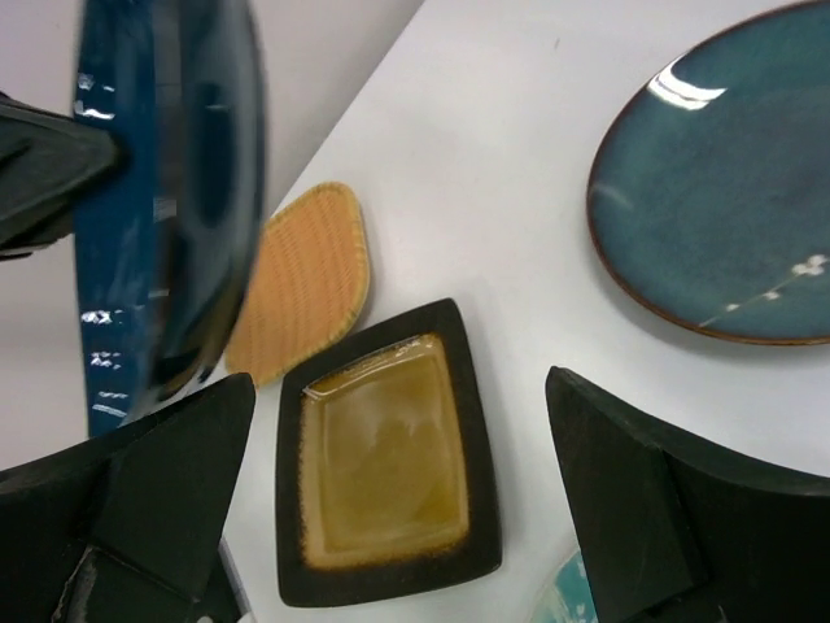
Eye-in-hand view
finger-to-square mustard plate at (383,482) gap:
25.6 centimetres.
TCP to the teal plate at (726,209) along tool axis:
16.1 centimetres.
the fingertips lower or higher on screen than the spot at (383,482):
Higher.
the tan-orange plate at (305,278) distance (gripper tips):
39.6 centimetres.
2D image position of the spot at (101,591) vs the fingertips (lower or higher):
Lower.
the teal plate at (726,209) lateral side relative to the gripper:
Right.
